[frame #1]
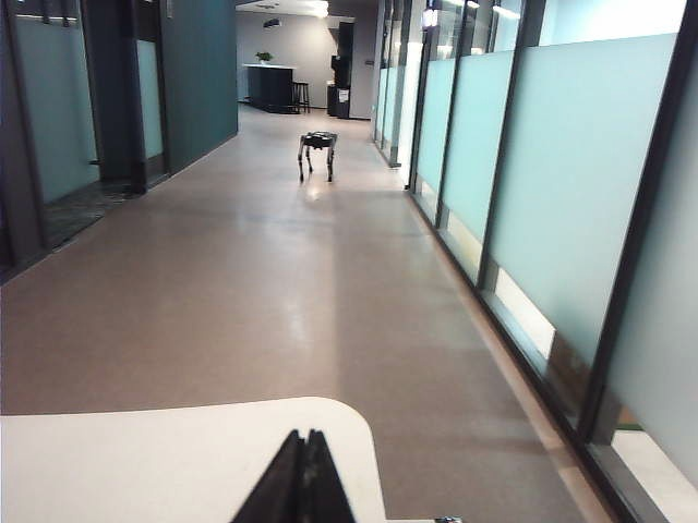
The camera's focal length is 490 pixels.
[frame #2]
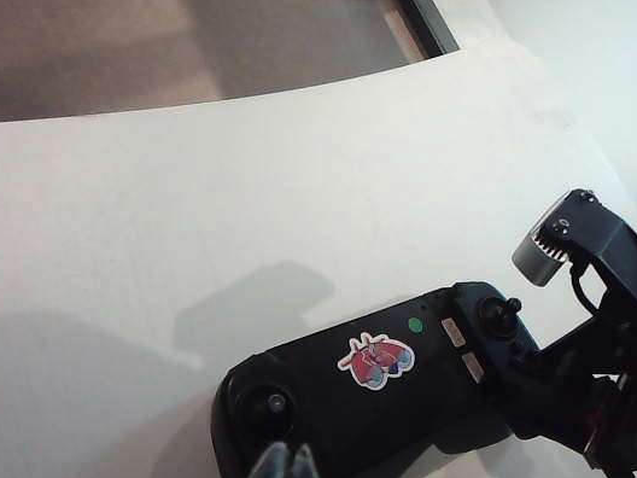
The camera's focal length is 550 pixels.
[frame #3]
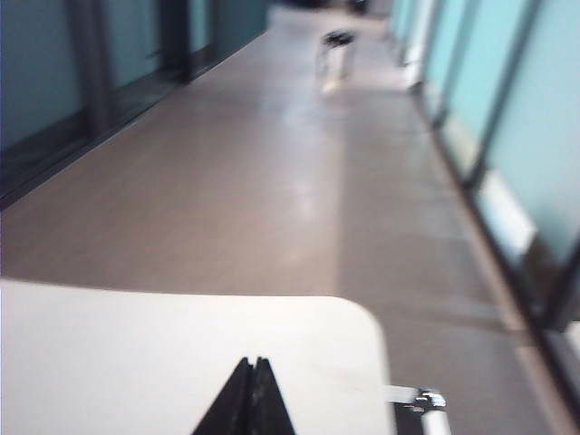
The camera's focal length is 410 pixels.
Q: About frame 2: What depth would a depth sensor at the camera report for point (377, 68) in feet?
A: 5.4 ft
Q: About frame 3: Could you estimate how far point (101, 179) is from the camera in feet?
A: 7.6 ft
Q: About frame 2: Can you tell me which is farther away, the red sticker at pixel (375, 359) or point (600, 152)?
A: Point (600, 152)
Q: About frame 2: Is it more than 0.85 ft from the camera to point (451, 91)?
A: Yep
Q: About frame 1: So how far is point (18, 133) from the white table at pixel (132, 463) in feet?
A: 9.4 ft
